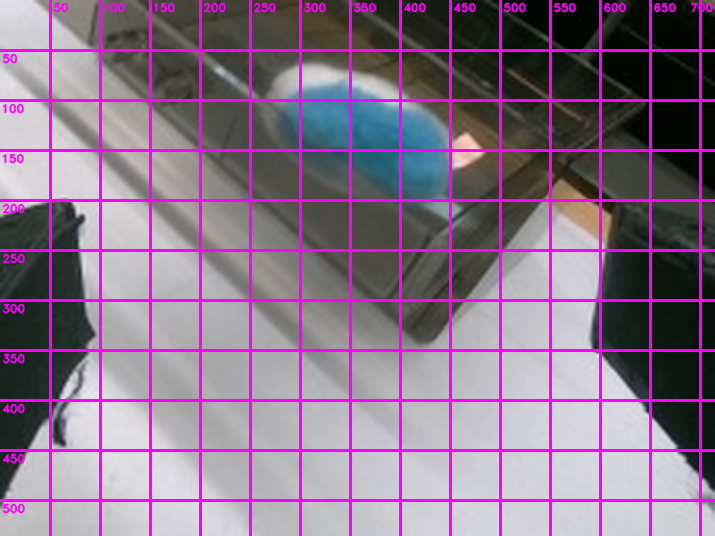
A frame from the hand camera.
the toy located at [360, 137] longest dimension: 6.0 cm
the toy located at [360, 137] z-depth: 19.8 cm
